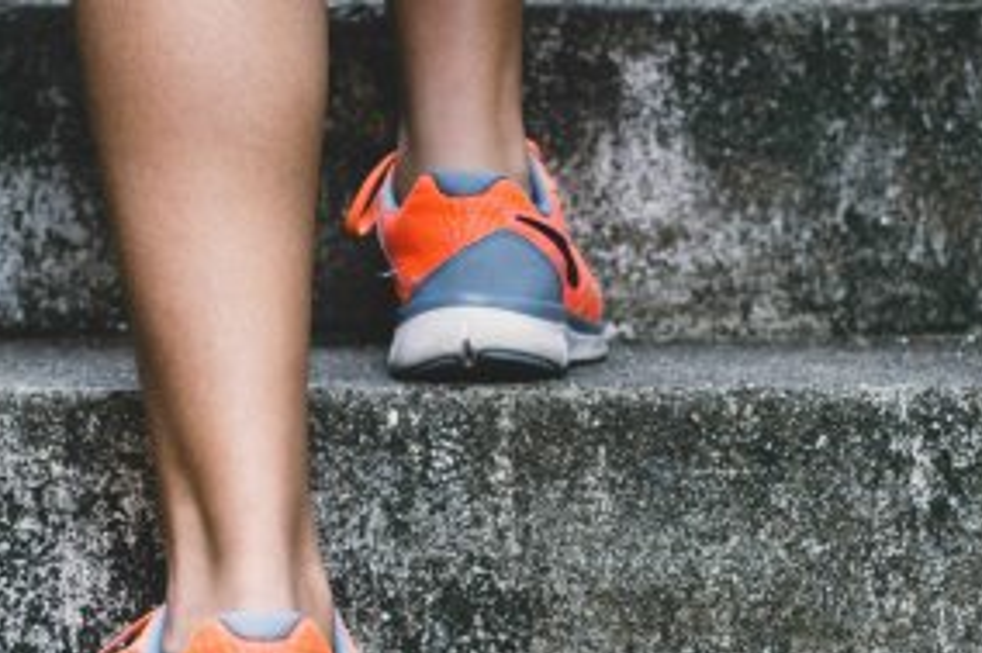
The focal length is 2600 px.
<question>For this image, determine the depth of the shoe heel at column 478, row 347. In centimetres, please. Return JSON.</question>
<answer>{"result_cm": 99.4}</answer>
